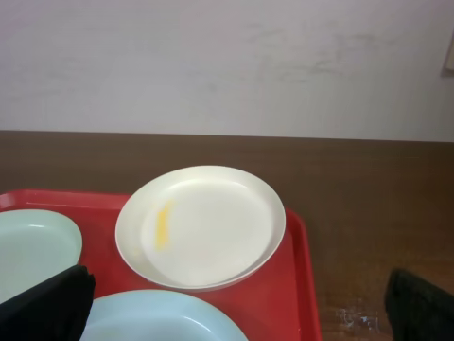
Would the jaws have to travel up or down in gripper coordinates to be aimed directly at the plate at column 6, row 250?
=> Down.
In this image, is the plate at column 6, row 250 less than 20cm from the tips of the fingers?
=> No.
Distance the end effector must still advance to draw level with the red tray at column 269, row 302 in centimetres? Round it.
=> 13cm.
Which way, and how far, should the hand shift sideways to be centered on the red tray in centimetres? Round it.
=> 3cm right.
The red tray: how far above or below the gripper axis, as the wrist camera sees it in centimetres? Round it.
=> 15cm down.
